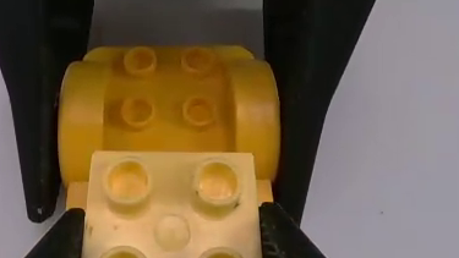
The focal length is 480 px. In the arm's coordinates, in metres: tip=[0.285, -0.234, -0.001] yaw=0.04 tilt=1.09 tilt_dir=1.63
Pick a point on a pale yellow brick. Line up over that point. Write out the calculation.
Pale yellow brick: at (173, 251)
Spot straight below the gripper: (175, 232)
Error right in the image ≈ 0.000 m
Error up in the image ≈ -0.005 m
Image right, in the arm's axes = (cos(yaw), sin(yaw)) = (cos(0.04), sin(0.04)) = (0.999, 0.040)
Image up, in the arm's axes = (-sin(yaw), cos(yaw)) = (-0.040, 0.999)
Move = error right × image right + error up × image up = 0.000 × (0.999, 0.040) + (-0.005) × (-0.040, 0.999) = (0.000, -0.005) m
Goal = tip + move = (0.285, -0.234) + (0.000, -0.005) = (0.285, -0.239) m
Length of the move = √(0.000² + (-0.005)²) = 0.005 m
Lined up before moving (within 0.02 m)? 0.005 < 0.02, so yes
